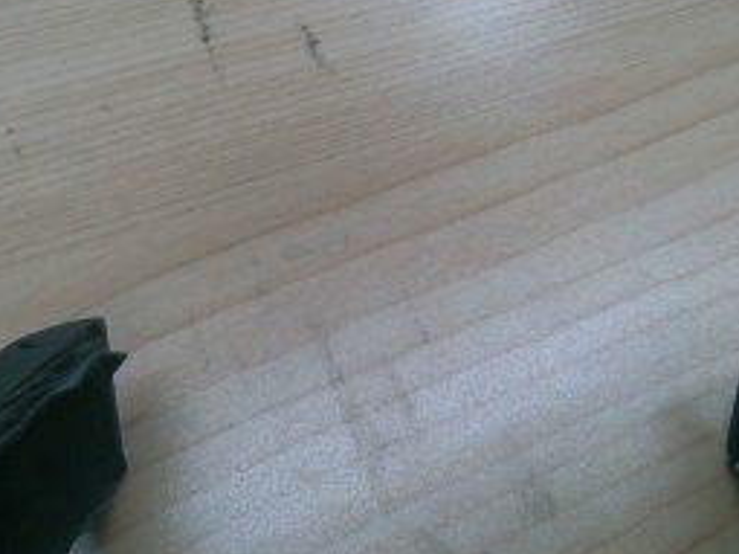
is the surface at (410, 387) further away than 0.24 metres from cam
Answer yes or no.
no
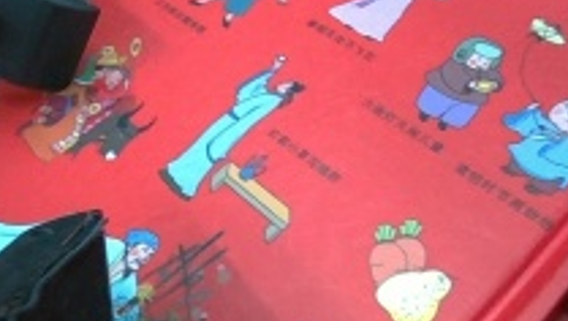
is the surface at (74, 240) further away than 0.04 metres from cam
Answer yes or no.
yes
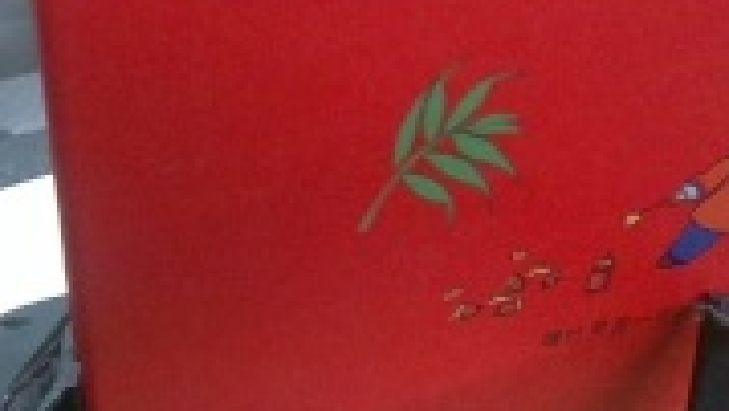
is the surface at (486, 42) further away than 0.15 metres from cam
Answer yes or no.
no
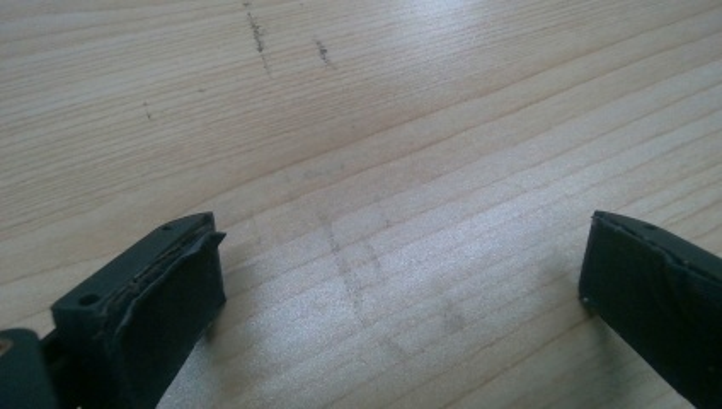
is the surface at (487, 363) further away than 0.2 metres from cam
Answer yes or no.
no
